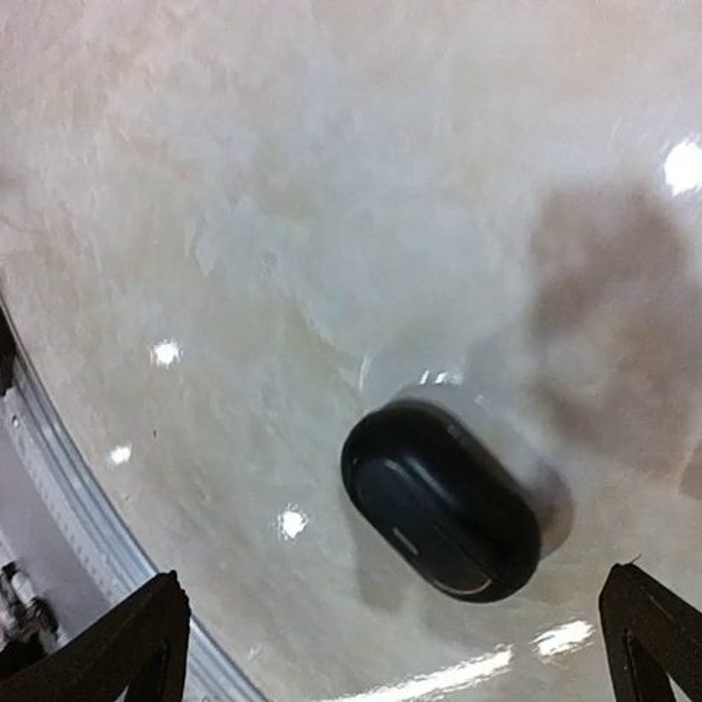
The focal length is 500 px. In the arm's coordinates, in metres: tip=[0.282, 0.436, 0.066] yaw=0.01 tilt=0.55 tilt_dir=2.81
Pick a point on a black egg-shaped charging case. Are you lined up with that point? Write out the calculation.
Black egg-shaped charging case: at (421, 478)
Spot straight below the gripper: (461, 523)
Offset right in the picture ≈ -0.012 m
Offset up in the picture ≈ 0.011 m
Picture right, in the arm's axes = (cos(yaw), sin(yaw)) = (cos(0.01), sin(0.01)) = (1.000, 0.010)
Picture up, in the arm's axes = (-sin(yaw), cos(yaw)) = (-0.010, 1.000)
Move = offset right × picture right + offset up × picture up = -0.012 × (1.000, 0.010) + 0.011 × (-0.010, 1.000) = (-0.012, 0.011) m
Goal = tip + move = (0.282, 0.436) + (-0.012, 0.011) = (0.270, 0.447) m
Distance to move = √((-0.012)² + 0.011²) = 0.016 m
Lined up (within 0.02 m)? 0.016 < 0.02, so yes
